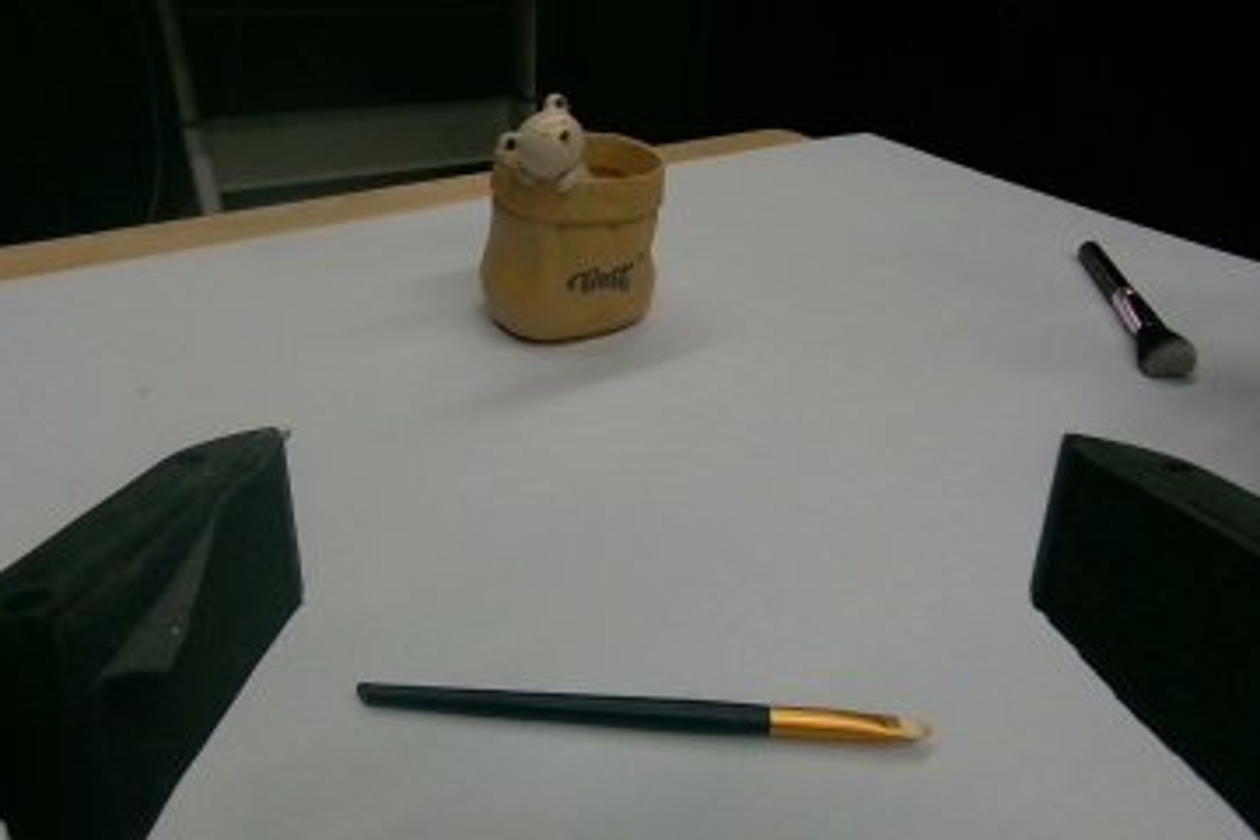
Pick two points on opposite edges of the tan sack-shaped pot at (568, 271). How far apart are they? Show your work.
Actual size ≈ 7.1 cm
Edge pixels: (491, 229), (648, 244)
Apparent size = √((648 − 491)² + (244 − 229)²) = 158 px
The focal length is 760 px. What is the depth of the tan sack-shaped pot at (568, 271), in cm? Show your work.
Depth = focal length × actual size ÷ apparent size = 760 × 7.1 ÷ 158 = 34.2 cm
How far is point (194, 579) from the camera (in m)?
0.068
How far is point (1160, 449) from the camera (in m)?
0.321
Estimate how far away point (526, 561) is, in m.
0.245
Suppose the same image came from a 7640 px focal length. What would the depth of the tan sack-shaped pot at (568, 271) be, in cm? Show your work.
Depth = focal length × actual size ÷ apparent size = 7640 × 7.1 ÷ 158 = 343.3 cm
